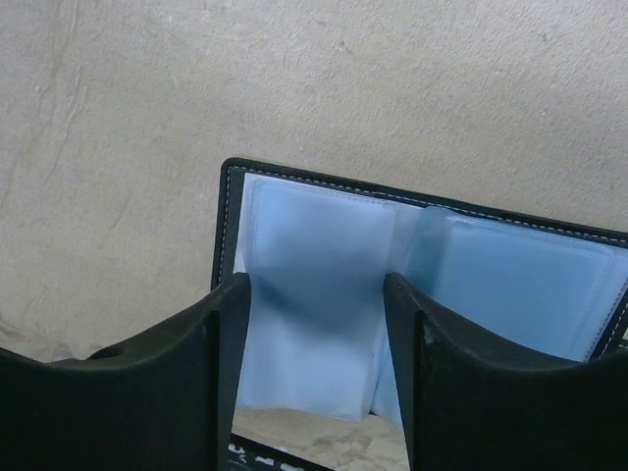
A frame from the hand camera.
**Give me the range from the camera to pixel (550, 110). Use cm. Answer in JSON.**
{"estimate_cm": 12.5}

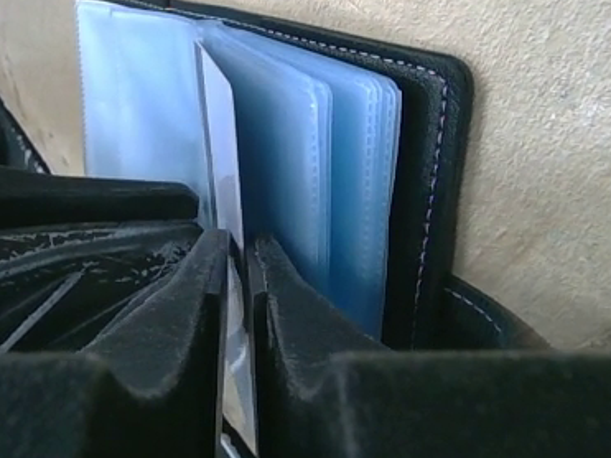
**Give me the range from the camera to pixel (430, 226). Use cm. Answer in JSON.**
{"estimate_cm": 12.3}

